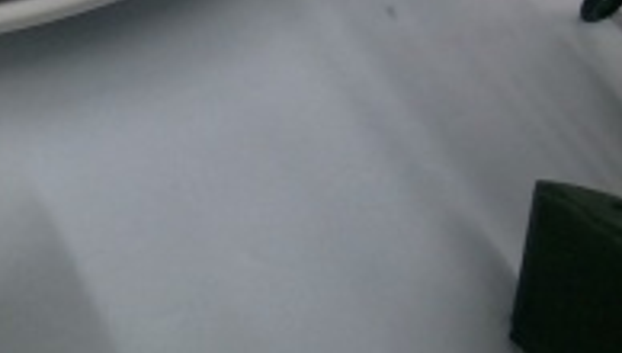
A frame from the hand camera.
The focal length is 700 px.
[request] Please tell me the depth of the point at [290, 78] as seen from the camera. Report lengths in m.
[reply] 0.123 metres
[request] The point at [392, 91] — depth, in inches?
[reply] 4.9 inches
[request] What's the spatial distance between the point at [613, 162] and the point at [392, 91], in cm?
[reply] 3.7 centimetres
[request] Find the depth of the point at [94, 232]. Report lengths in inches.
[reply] 4.1 inches
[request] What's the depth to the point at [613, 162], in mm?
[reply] 123 millimetres
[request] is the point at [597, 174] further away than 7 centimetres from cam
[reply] Yes
